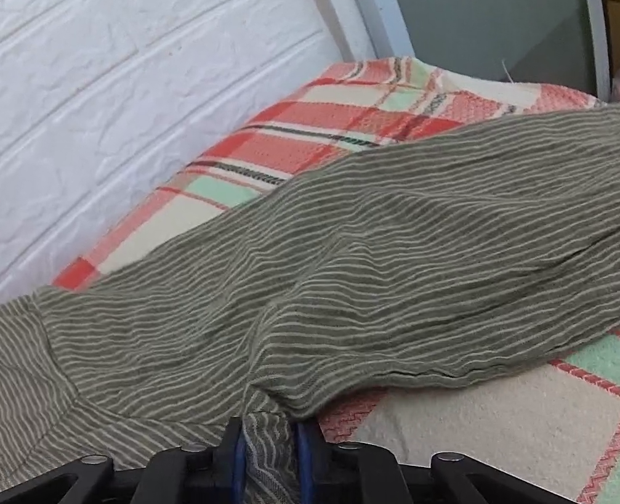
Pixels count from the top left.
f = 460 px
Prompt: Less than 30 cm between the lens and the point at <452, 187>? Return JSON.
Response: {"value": true}

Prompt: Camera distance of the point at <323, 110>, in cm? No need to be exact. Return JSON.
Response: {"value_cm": 33}

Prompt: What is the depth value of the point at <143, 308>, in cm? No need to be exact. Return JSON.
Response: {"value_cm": 21}

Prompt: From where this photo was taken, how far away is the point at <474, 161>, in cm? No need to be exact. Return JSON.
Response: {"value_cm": 20}

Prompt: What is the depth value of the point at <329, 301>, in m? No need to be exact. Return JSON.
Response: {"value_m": 0.17}

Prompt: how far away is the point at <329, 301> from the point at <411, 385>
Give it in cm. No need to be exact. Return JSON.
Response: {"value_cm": 4}

